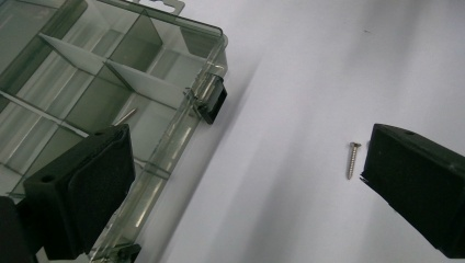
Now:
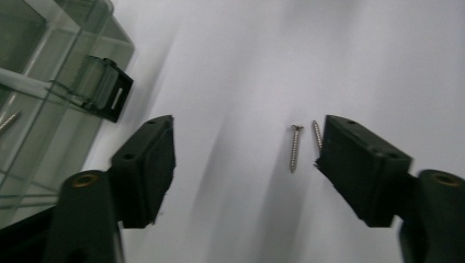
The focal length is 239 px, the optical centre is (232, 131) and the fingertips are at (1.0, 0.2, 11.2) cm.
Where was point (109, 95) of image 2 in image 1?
[215, 103]
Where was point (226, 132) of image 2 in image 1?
[295, 142]
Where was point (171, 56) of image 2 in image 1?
[255, 78]
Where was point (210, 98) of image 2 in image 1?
[284, 114]
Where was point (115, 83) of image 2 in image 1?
[220, 95]
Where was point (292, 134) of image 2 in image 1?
[351, 150]
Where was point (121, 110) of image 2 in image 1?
[216, 115]
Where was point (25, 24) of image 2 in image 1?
[145, 44]
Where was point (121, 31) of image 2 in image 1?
[224, 57]
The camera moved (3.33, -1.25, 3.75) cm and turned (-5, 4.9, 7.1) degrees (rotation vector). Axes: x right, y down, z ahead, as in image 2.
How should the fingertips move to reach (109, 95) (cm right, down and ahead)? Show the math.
Match in image 1: (215, 103)
Lens distortion: small
Corrected for the turn = (215, 103) rotated by (5, -4.9, -7.1) degrees = (189, 85)
Disparity in x = 189 - 109 = 80 px
Pixels from centre = 189 - 232 = -43 px
Depth = (focal length * move right - pixels from centre * move ahead) / disparity = (239 * 3.33 - (-43) * 3.75) / 80 = (795.87 - (-161.25)) / 80 = 957.12 / 80 = 12.0 cm
Right of the camera = (x - centre x) * depth / focal length = (109 - 232) * 12.0 / 239 = -6.2 cm
Down from the camera = (y - centre y) * depth / focal length = (95 - 131) * 12.0 / 239 = -1.8 cm
Offset = (right, down, depth) - fingertips = (-6.2, -1.8, 12.0) - (1.0, 0.2, 11.2) = (-7.2, -2.0, 0.8) cm
Between the fingers? no
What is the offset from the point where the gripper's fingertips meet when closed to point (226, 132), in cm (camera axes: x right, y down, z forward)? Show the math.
Match in image 1: (295, 142)
Lens distortion: small
Corrected for the turn = (295, 142) rotated by (5, -4.9, -7.1) degrees = (273, 115)
Disparity in x = 273 - 226 = 47 px
Pixels from centre = 273 - 232 = 41 px
Depth = (focal length * move right - pixels from centre * move ahead) / disparity = (239 * 3.33 - 41 * 3.75) / 47 = (795.87 - 153.75) / 47 = 642.12 / 47 = 13.7 cm
Right of the camera = (x - centre x) * depth / focal length = (226 - 232) * 13.7 / 239 = -0.3 cm
Down from the camera = (y - centre y) * depth / focal length = (132 - 131) * 13.7 / 239 = 0.1 cm
Offset = (right, down, depth) - fingertips = (-0.3, 0.1, 13.7) - (1.0, 0.2, 11.2) = (-1.3, -0.1, 2.5) cm
Between the fingers? no
